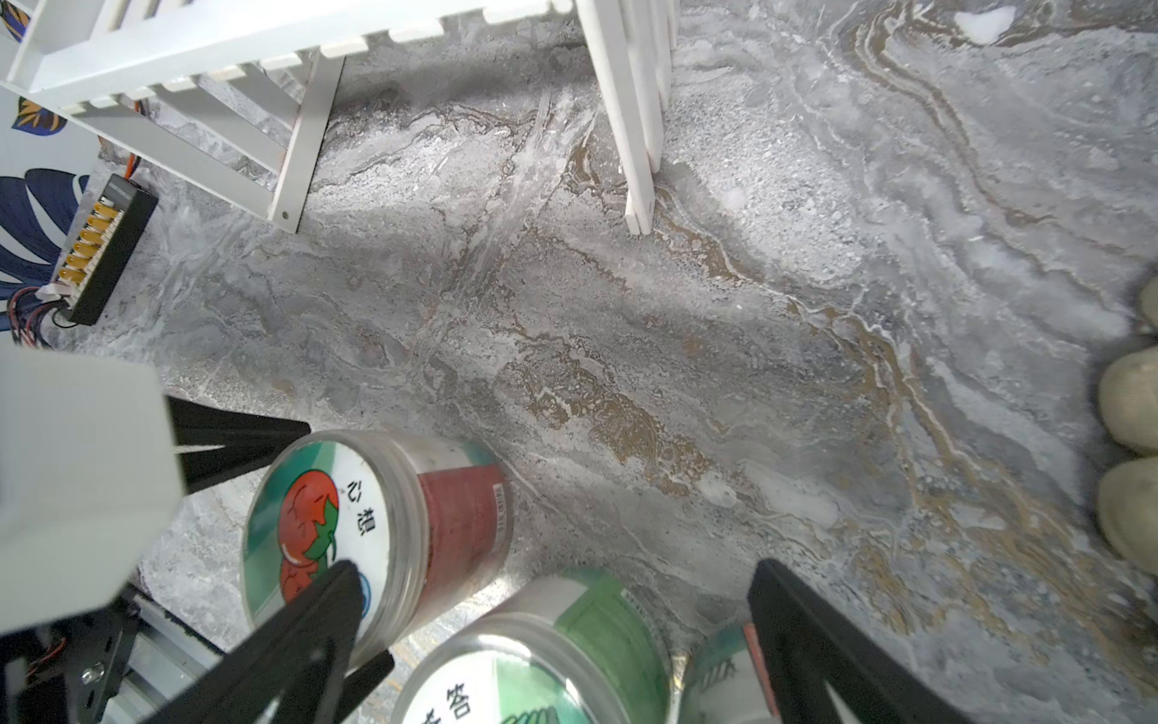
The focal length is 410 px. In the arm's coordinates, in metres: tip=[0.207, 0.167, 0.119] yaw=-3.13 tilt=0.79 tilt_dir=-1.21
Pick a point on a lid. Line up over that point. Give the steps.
Lid: pixel (319, 519)
Where the gripper would land: (639, 526)
Gap right in the image ≈ -0.108 m
Gap up in the image ≈ 0.006 m
Image right, in the arm's axes = (cos(yaw), sin(yaw)) = (cos(-3.13), sin(-3.13)) = (-1.000, -0.012)
Image up, in the arm's axes = (-sin(yaw), cos(yaw)) = (0.012, -1.000)
Move = gap right × image right + gap up × image up = -0.108 × (-1.000, -0.012) + 0.006 × (0.012, -1.000) = (0.108, -0.005) m
New position = tip + move = (0.207, 0.167) + (0.108, -0.005) = (0.315, 0.162) m
Distance to move = √(0.108² + (-0.005)²) = 0.108 m
Lined up already (within 0.02 m)? 0.108 ≥ 0.02, so no
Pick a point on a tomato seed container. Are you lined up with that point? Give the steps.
Tomato seed container: pixel (392, 501)
Where the gripper would land: (639, 526)
Gap right in the image ≈ -0.075 m
Gap up in the image ≈ 0.014 m
Image right, in the arm's axes = (cos(yaw), sin(yaw)) = (cos(-3.13), sin(-3.13)) = (-1.000, -0.012)
Image up, in the arm's axes = (-sin(yaw), cos(yaw)) = (0.012, -1.000)
Move = gap right × image right + gap up × image up = -0.075 × (-1.000, -0.012) + 0.014 × (0.012, -1.000) = (0.075, -0.013) m
New position = tip + move = (0.207, 0.167) + (0.075, -0.013) = (0.282, 0.154) m
Distance to move = √(0.075² + (-0.013)²) = 0.076 m
Lined up (within 0.02 m)? 0.076 ≥ 0.02, so no
